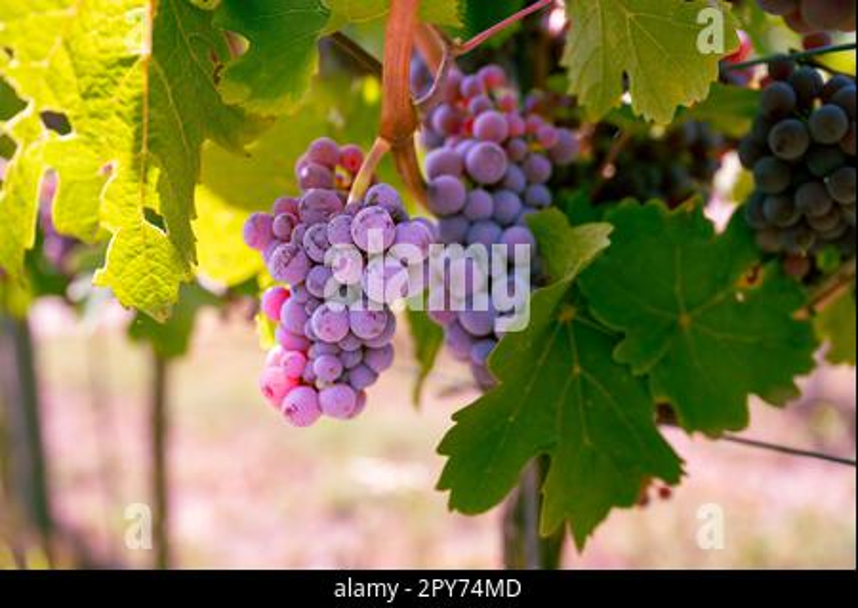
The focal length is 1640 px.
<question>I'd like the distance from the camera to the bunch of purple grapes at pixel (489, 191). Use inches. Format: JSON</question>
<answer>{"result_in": 28.2}</answer>
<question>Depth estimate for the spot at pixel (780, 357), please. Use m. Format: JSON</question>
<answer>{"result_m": 0.747}</answer>
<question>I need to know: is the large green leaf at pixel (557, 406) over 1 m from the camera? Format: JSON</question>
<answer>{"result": false}</answer>
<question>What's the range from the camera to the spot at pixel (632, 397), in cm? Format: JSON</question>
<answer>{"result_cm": 71.5}</answer>
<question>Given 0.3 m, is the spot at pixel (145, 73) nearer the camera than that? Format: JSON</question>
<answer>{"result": false}</answer>
